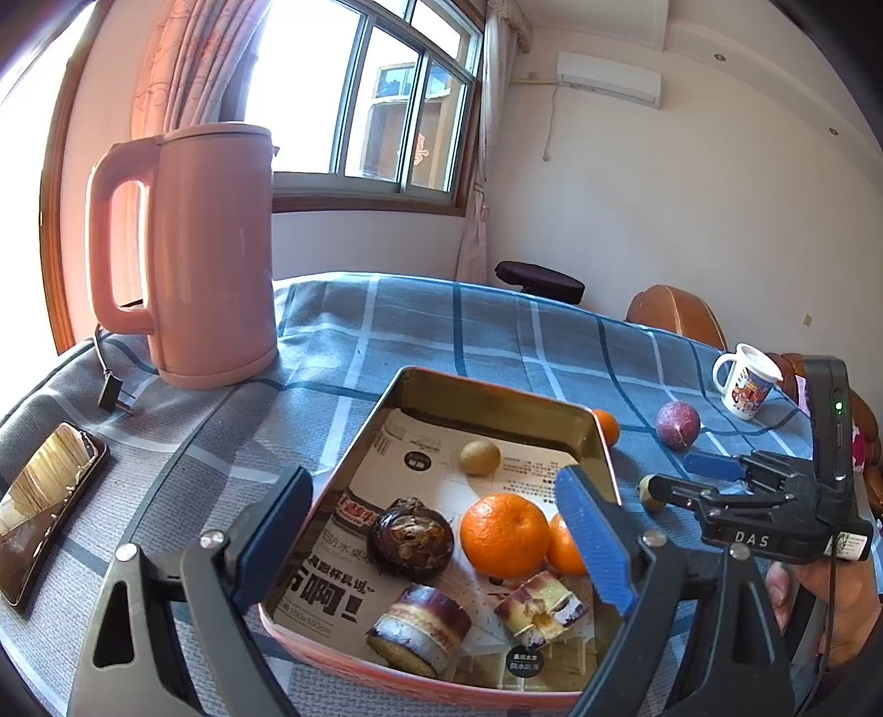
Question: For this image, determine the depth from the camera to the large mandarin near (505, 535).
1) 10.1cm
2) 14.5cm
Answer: 2)

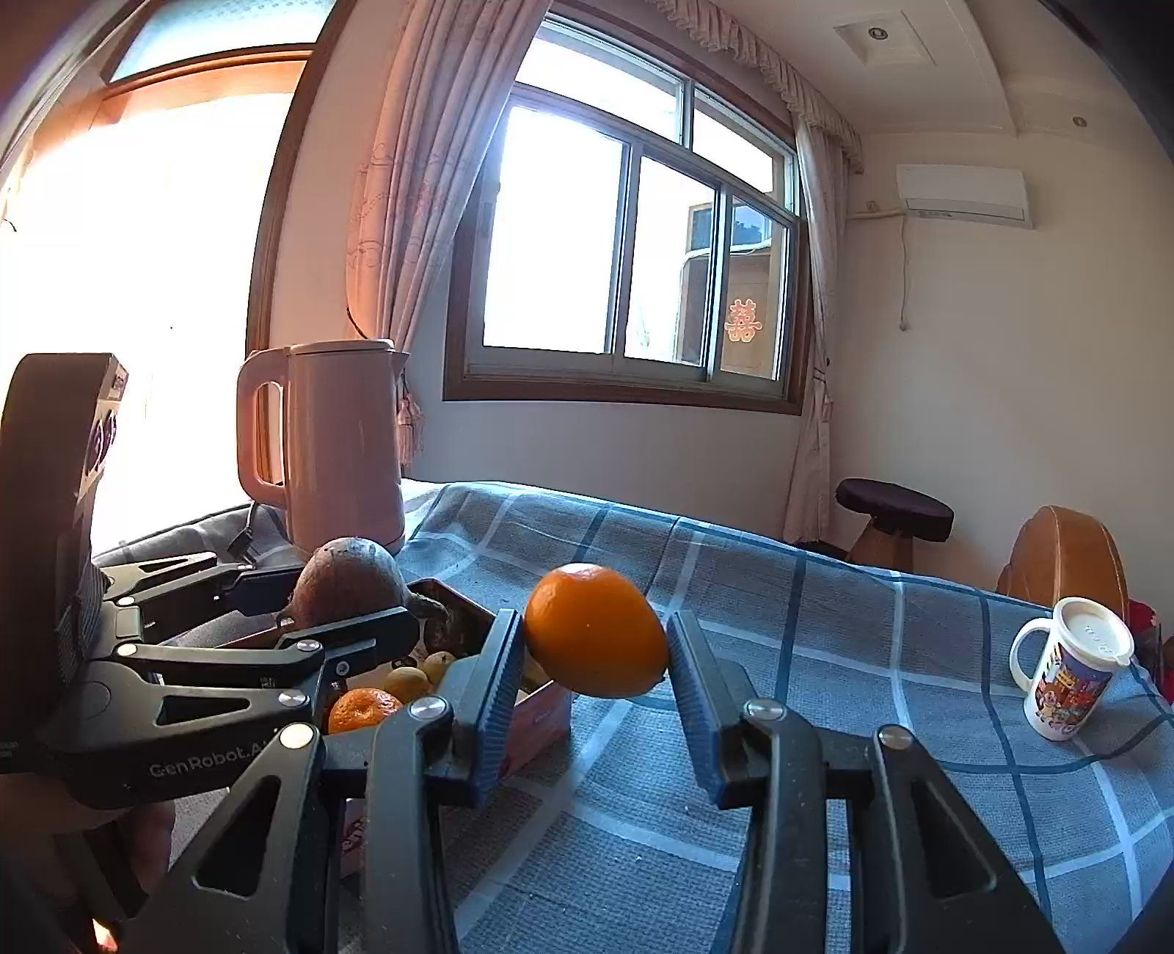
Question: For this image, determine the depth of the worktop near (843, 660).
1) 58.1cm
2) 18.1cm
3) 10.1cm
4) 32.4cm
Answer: 4)

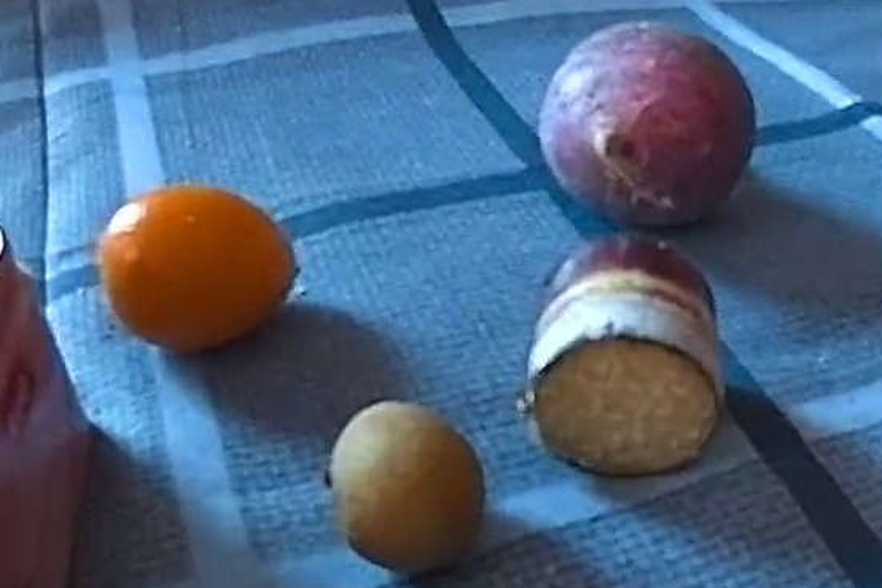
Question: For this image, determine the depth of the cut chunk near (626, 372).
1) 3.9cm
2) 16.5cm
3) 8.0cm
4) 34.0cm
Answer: 2)

